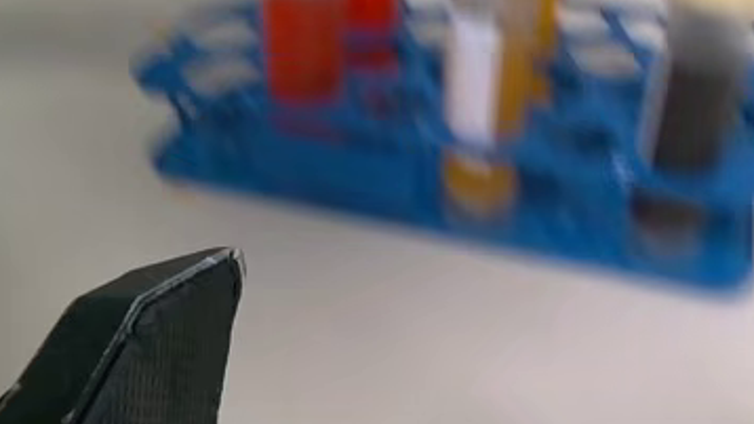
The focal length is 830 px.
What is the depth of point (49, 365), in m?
0.066
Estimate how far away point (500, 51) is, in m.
0.257
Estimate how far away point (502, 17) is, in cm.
25.0
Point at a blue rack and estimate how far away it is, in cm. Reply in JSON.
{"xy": [561, 220], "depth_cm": 30.5}
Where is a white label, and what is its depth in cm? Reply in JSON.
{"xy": [477, 41], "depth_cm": 25.6}
